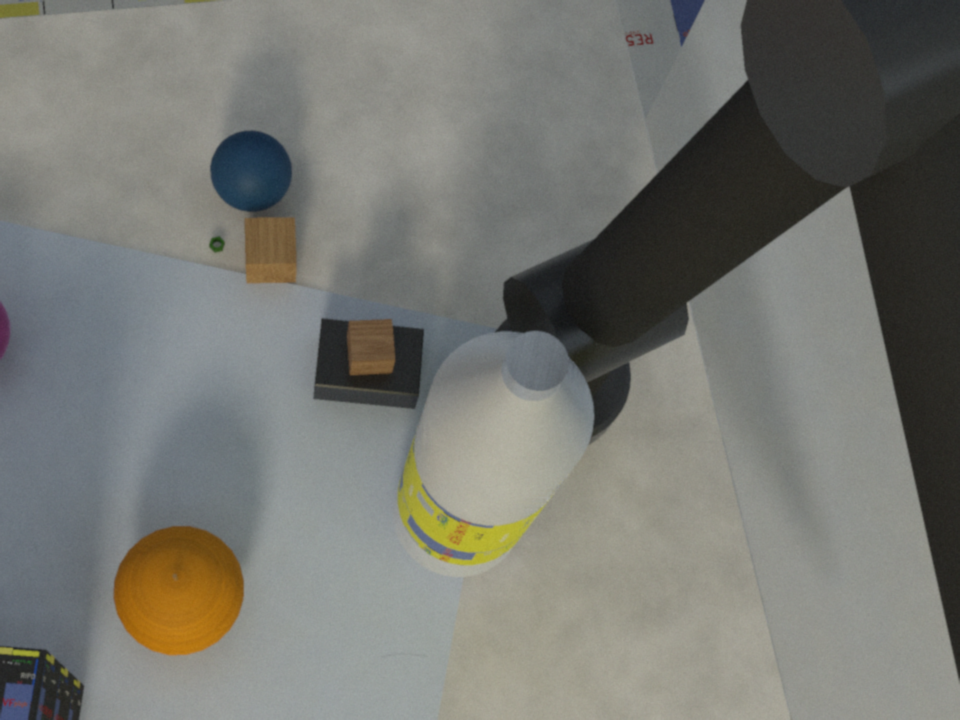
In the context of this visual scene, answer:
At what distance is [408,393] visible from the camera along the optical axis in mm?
954

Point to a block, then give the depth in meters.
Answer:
[368,385], 0.952 meters

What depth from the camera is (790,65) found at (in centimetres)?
48.7

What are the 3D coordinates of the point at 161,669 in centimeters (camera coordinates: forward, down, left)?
(90.4, 19.6, 20.2)

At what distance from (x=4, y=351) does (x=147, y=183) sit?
16.5cm

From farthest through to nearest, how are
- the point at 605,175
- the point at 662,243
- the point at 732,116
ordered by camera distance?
the point at 605,175
the point at 662,243
the point at 732,116

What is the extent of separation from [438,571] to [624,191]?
32.2 centimetres

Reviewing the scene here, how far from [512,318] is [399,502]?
0.459 ft

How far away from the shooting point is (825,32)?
1.513ft

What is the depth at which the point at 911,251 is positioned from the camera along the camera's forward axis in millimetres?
487

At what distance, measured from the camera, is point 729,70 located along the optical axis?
1.19 metres

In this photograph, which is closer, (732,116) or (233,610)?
(732,116)

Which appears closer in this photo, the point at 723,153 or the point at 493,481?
the point at 723,153

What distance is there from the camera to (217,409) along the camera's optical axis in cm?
96.5

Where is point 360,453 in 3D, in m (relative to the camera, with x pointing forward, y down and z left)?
(0.968, 0.063, 0.081)

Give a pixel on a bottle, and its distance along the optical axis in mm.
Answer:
(490,450), 714 mm

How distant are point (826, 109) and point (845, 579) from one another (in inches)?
26.94

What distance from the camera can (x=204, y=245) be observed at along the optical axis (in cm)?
100.4

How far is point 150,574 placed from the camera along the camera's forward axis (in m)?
0.85
